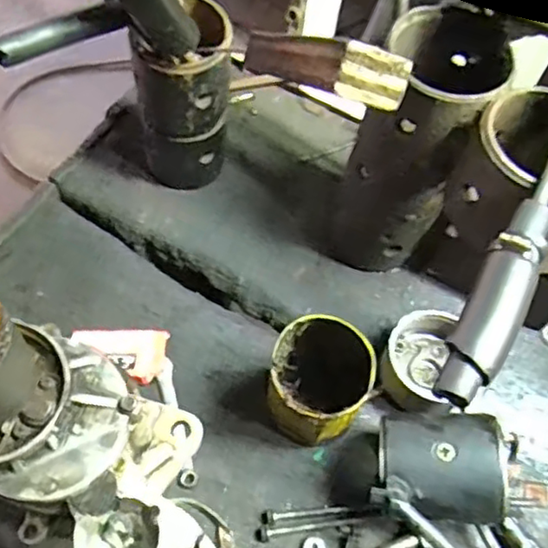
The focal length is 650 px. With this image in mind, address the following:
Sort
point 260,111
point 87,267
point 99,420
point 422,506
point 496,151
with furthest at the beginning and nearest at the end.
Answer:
point 260,111
point 87,267
point 422,506
point 496,151
point 99,420

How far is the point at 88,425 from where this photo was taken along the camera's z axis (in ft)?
1.141

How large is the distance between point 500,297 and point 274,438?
10.40 inches

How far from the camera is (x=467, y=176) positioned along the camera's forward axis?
1.412 ft

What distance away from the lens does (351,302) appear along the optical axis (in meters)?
0.588

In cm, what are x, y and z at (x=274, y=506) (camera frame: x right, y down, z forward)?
(0.0, 18.6, 51.6)

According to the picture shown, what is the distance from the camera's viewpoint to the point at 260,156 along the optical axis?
665 mm

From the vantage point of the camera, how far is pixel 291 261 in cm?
60.9

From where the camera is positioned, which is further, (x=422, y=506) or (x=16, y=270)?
(x=16, y=270)

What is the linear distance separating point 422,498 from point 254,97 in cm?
42.8

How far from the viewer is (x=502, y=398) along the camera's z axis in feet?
1.828

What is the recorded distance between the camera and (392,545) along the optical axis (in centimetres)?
49.7

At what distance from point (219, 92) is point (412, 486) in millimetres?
338

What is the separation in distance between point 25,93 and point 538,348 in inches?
55.06

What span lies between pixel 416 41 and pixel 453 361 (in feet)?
0.821

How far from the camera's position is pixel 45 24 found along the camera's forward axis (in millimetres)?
360

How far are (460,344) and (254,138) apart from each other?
39.1cm

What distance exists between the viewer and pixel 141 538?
14.56 inches

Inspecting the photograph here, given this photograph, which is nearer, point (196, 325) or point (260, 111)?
point (196, 325)

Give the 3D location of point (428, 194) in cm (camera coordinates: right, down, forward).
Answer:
(11.9, -6.1, 50.1)

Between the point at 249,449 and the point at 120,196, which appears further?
the point at 120,196

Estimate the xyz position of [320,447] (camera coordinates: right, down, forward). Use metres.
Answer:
(0.039, 0.145, 0.539)

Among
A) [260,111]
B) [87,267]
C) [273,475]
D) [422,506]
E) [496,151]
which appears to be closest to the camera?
[496,151]
